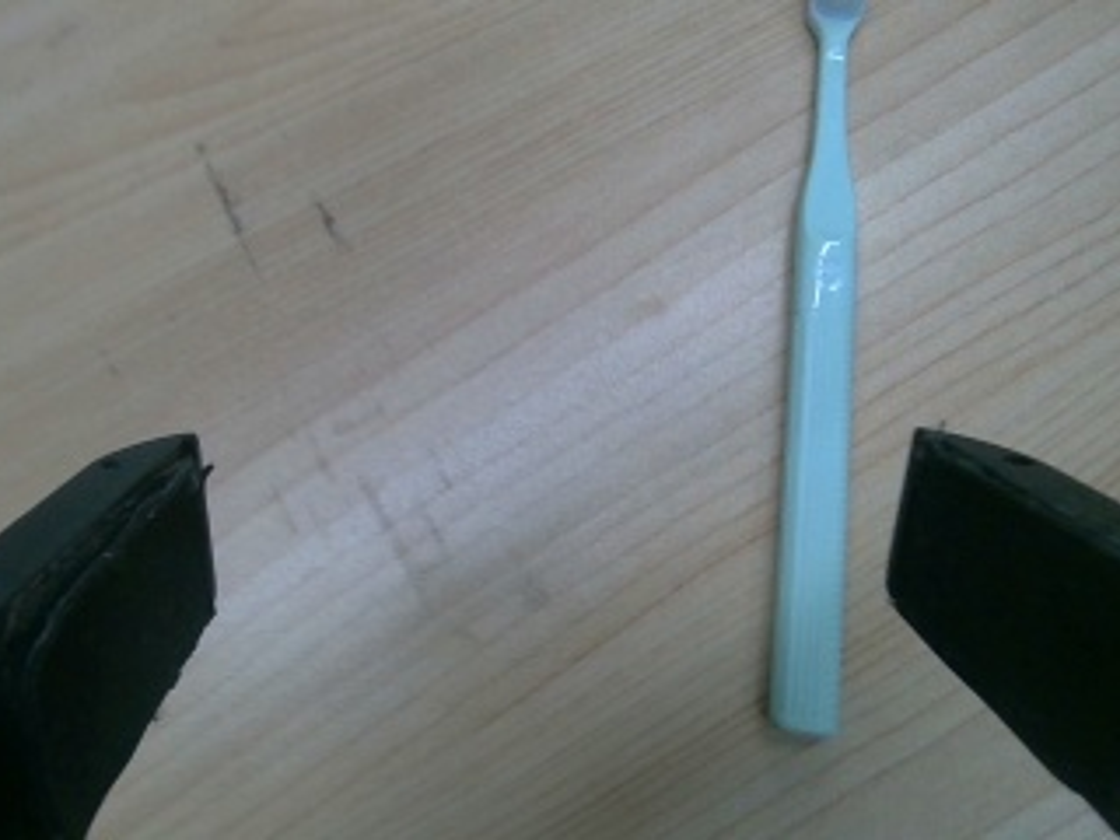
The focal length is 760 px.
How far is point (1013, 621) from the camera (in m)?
0.08
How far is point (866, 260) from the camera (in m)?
0.17
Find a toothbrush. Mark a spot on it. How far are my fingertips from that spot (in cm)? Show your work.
Where the fingertips would meet: at (534, 470), depth ≈ 11.4 cm
Toothbrush: at (820, 341), depth ≈ 16.0 cm
Forward = object depth - fingertip depth = 16.0 - 11.4 = 4.6 cm
Right of the fingertips ≈ 6.5 cm
Down from the fingertips ≈ -2.4 cm
Total distance = sqrt(forward^2 + right^2 + down^2) = sqrt(4.6^2 + 6.5^2 + (-2.4)^2) = 8.3 cm
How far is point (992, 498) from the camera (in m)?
0.08
